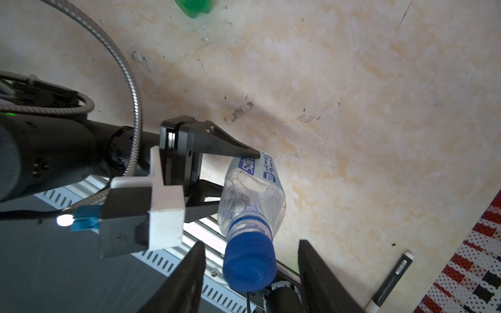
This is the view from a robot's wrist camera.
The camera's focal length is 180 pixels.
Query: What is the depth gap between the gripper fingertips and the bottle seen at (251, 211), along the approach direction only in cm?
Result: 3 cm.
